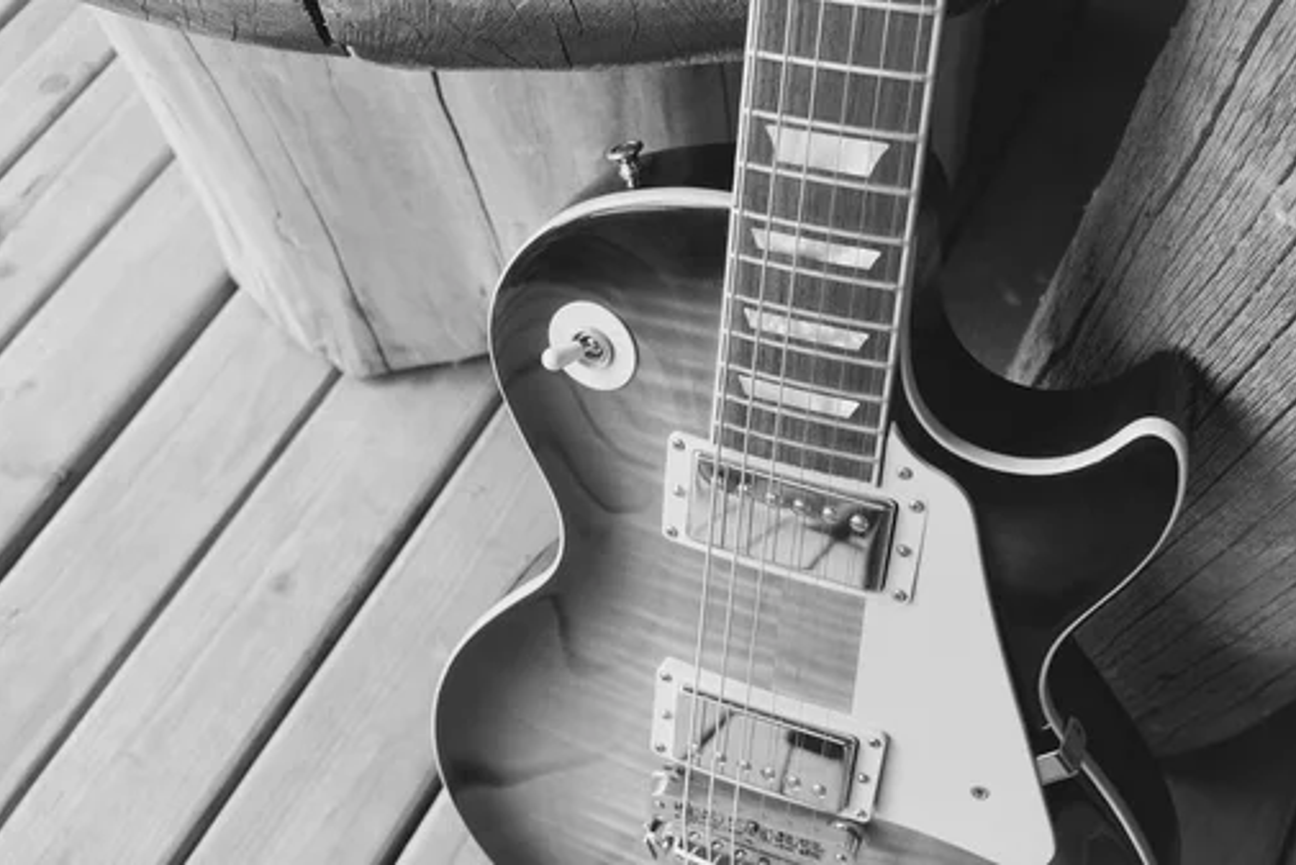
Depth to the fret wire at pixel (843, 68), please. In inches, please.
Maybe 25.7 inches.
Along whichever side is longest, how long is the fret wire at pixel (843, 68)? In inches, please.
around 2.1 inches
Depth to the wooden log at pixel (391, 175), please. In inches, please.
Roughly 39.1 inches from the viewpoint.
